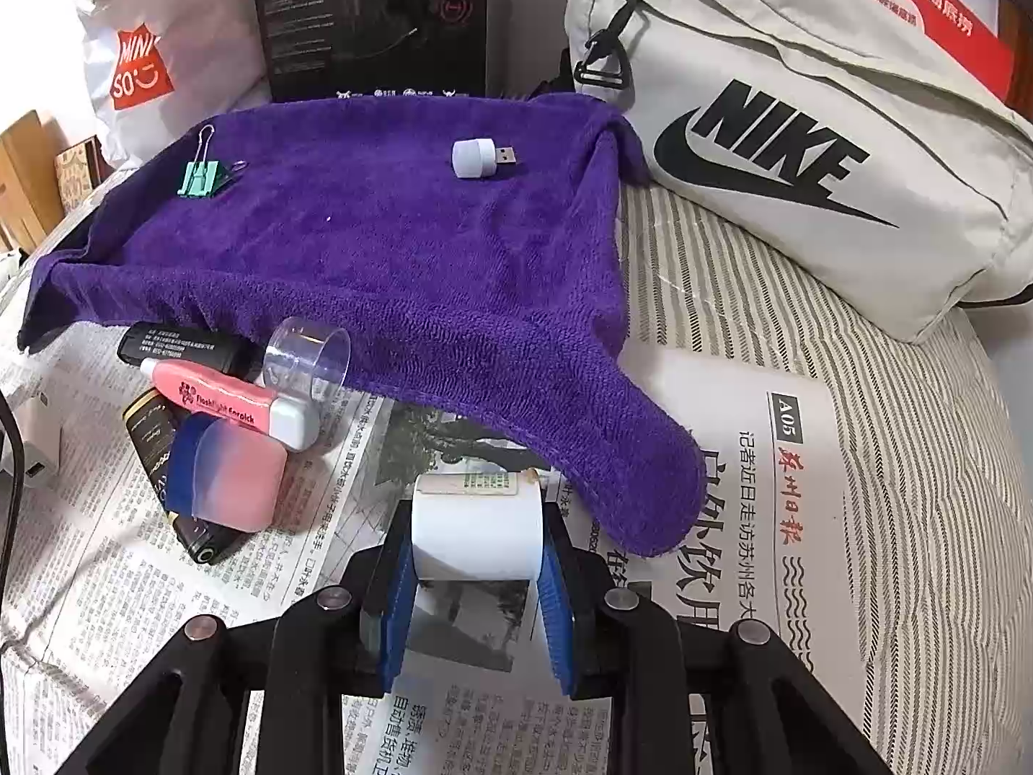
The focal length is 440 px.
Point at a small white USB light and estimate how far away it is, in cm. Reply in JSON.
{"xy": [478, 158], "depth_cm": 22.1}
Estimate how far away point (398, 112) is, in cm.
25.3
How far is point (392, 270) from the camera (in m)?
0.185
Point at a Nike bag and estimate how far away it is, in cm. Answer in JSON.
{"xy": [801, 135], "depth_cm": 14.8}
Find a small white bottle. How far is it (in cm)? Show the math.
Position in the image: (476, 536)
Edge pixels: (411, 527), (541, 527)
Span in pixels = 541 - 411 = 130 px
Actual span: about 3.1 cm
Distance from the camera = focal length * actual span / span in pixels = 440 * 3.1 / 130 = 10.5 cm
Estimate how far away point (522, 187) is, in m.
0.224
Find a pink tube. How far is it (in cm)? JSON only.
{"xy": [231, 406], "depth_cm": 13.5}
